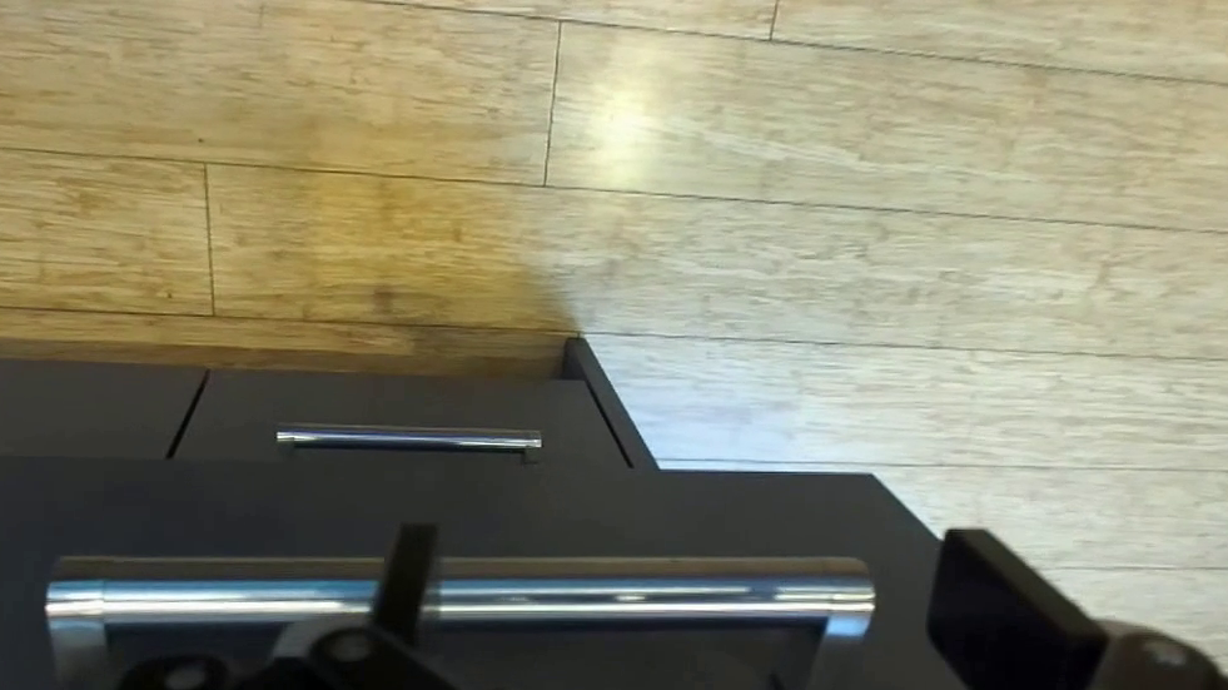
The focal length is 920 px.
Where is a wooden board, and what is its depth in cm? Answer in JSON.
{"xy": [719, 117], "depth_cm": 80.3}
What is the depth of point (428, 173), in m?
0.80
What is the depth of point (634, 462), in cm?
64.4
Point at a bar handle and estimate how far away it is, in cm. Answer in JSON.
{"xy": [296, 433], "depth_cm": 59.5}
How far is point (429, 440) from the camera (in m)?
0.61
